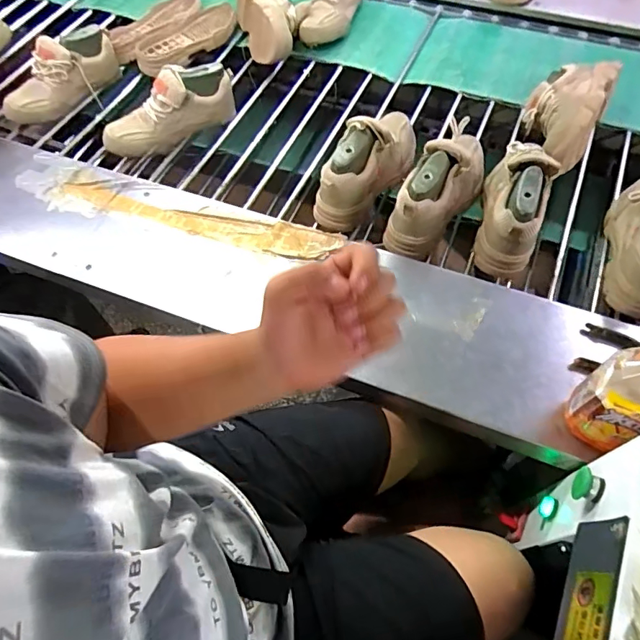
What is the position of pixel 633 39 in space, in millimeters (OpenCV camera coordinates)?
(799, -709, 1233)

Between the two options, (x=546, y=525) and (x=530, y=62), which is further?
(x=530, y=62)

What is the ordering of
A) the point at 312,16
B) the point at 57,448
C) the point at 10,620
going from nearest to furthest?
1. the point at 10,620
2. the point at 57,448
3. the point at 312,16

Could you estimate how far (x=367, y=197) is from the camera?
0.889 meters

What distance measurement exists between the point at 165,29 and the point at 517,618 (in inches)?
59.01

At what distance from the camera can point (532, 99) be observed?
1.028m

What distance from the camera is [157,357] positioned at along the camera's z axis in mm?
407

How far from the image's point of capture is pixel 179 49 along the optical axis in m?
1.253

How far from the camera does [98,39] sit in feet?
3.924

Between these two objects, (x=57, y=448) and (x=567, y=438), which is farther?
(x=567, y=438)

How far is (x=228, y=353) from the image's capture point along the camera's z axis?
1.204 ft

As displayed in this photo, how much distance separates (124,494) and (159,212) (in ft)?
2.257

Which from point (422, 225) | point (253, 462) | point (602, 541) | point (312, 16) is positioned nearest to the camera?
point (602, 541)

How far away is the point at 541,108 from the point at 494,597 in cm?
92.9

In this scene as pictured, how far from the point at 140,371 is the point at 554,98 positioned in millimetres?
998

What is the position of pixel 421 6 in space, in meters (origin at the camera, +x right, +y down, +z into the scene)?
(0.284, -0.871, 1.371)

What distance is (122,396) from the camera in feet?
1.301

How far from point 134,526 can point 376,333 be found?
0.650ft

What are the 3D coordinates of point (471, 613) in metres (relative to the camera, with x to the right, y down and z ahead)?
(0.181, 0.349, 0.547)

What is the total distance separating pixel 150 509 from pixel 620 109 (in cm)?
143.4

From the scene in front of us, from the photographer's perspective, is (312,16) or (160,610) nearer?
(160,610)

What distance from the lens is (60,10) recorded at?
1.474m

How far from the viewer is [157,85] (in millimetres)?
989
